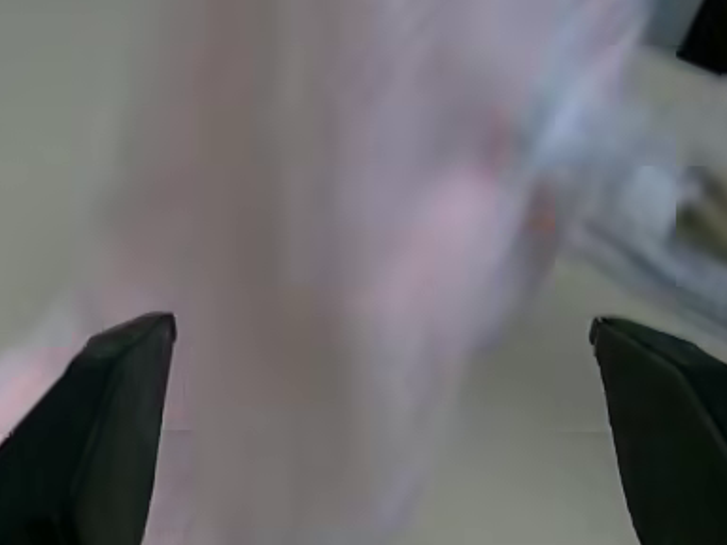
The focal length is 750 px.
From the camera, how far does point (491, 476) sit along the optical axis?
0.974 ft

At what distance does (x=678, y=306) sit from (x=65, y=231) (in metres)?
0.31

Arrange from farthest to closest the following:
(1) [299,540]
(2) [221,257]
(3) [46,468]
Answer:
1. (2) [221,257]
2. (1) [299,540]
3. (3) [46,468]

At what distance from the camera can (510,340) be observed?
0.36 m

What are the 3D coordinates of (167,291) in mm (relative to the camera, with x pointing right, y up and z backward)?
(-90, -9, -336)

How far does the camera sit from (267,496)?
27.1 cm

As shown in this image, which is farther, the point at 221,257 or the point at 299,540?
the point at 221,257

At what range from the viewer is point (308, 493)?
10.82 inches

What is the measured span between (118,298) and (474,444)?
0.17m

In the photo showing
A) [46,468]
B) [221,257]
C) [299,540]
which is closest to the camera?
[46,468]

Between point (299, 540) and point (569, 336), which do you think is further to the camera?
point (569, 336)

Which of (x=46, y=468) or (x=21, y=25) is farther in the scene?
(x=21, y=25)

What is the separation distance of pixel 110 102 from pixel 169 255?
0.14 metres

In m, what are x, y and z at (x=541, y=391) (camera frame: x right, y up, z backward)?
(0.078, -0.053, -0.335)

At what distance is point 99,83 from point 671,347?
0.42 meters

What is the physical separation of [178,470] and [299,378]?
0.07 m

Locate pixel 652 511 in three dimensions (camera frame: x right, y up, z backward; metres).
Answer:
(0.039, -0.032, -0.103)

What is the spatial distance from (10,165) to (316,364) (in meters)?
0.20

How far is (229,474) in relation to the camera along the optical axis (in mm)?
274

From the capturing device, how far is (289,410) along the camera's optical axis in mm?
302

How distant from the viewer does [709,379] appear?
9.8cm

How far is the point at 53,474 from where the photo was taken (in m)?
0.08

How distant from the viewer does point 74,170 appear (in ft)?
1.27
